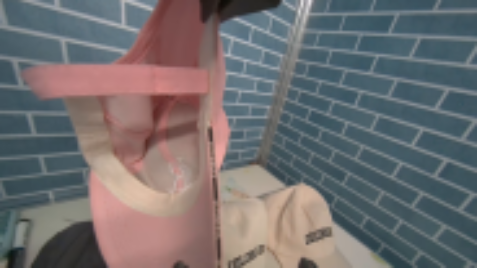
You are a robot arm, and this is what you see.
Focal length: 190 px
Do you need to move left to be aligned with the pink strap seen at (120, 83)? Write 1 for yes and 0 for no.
1
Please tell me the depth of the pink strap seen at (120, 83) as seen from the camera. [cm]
10.3 cm
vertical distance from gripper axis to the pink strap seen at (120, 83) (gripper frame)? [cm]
Up: 7.6 cm
